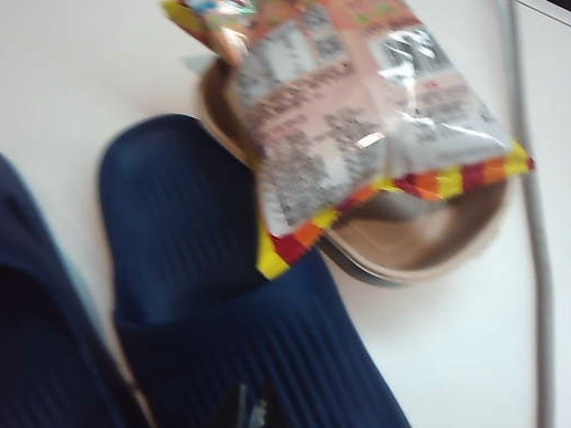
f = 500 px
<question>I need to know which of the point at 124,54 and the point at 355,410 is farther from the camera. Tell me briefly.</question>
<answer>The farther one is the point at 124,54.</answer>
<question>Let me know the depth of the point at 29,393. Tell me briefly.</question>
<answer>25.1 cm, roughly.</answer>
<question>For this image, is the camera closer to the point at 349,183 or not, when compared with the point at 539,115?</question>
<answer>Yes.</answer>
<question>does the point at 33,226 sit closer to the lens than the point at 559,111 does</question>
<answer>Yes.</answer>
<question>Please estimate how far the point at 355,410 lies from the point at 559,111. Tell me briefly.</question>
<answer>~25.8 cm</answer>
